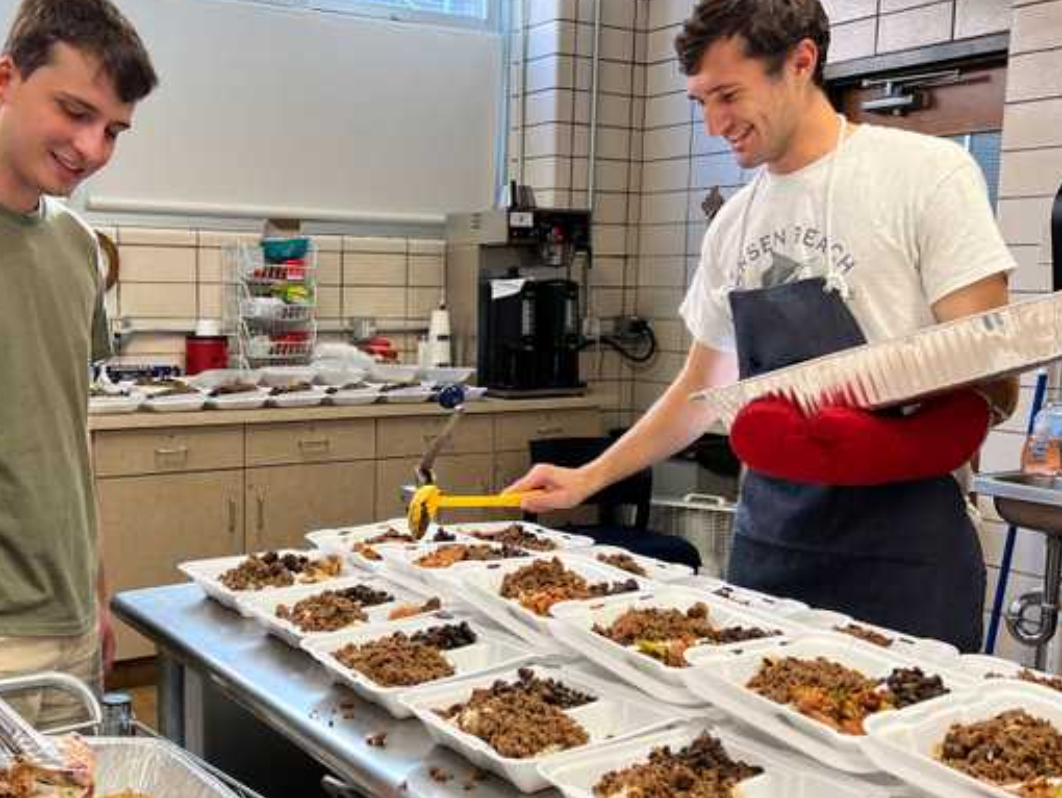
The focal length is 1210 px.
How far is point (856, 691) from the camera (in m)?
1.379
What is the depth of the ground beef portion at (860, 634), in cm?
163.4
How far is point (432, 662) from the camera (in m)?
1.677
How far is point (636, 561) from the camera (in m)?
2.029
